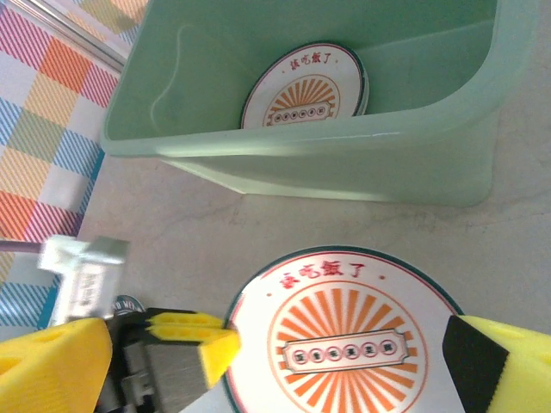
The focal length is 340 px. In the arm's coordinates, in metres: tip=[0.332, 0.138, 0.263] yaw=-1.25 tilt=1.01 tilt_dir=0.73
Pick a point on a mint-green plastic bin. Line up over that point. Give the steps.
Mint-green plastic bin: pixel (362, 168)
Spot straight below the gripper: (413, 348)
Error right in the image ~ -0.005 m
Error up in the image ~ 0.117 m
Image right, in the arm's axes = (cos(yaw), sin(yaw)) = (cos(-1.25), sin(-1.25)) = (0.315, -0.949)
Image up, in the arm's axes = (-sin(yaw), cos(yaw)) = (0.949, 0.315)
Move = error right * image right + error up * image up = -0.005 * (0.315, -0.949) + 0.117 * (0.949, 0.315) = (0.109, 0.042) m
Goal = tip + move = (0.332, 0.138) + (0.109, 0.042) = (0.441, 0.180) m
Distance to move = sqrt(0.109**2 + 0.042**2) = 0.117 m
Already lined up (within 0.02 m)? 0.117 >= 0.02, so no
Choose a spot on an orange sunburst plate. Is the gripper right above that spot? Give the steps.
Orange sunburst plate: pixel (344, 335)
Spot straight below the gripper: (413, 348)
Error right in the image ~ -0.044 m
Error up in the image ~ 0.009 m
Image right, in the arm's axes = (cos(yaw), sin(yaw)) = (cos(-1.25), sin(-1.25)) = (0.315, -0.949)
Image up, in the arm's axes = (-sin(yaw), cos(yaw)) = (0.949, 0.315)
Move = error right * image right + error up * image up = -0.044 * (0.315, -0.949) + 0.009 * (0.949, 0.315) = (-0.005, 0.045) m
Goal = tip + move = (0.332, 0.138) + (-0.005, 0.045) = (0.327, 0.183) m
Distance to move = sqrt((-0.005)**2 + 0.045**2) = 0.045 m
Lined up (within 0.02 m)? 0.045 >= 0.02, so no
